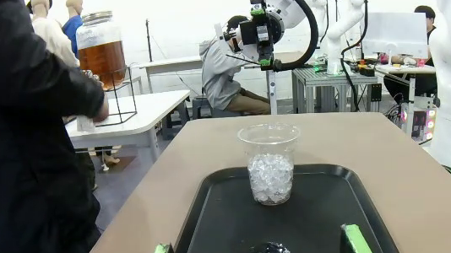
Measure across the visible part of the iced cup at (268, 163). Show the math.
True size ≈ 12.8 cm
Opposite edges: (268, 124), (268, 205)
Size in pixels = 205 - 124 = 81 px
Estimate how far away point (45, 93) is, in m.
0.401
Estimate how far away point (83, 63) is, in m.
0.859
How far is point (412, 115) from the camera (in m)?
2.418
